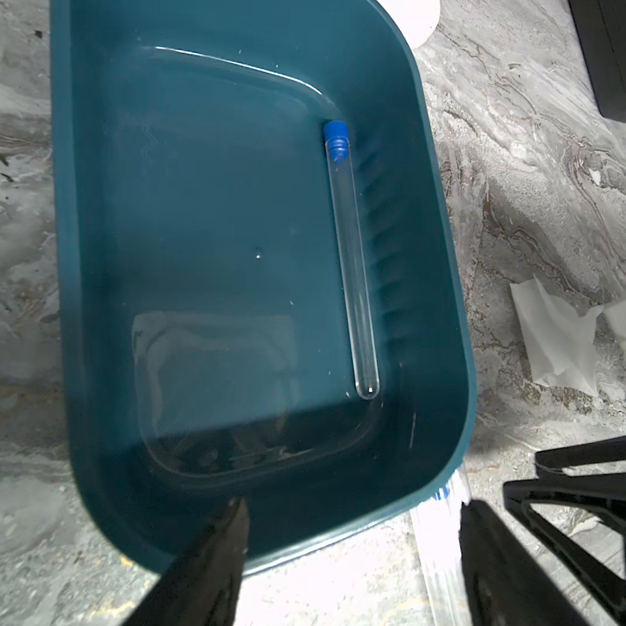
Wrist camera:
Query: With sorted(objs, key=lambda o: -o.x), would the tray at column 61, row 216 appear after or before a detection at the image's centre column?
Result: After
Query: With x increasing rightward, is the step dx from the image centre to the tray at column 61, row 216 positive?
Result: No
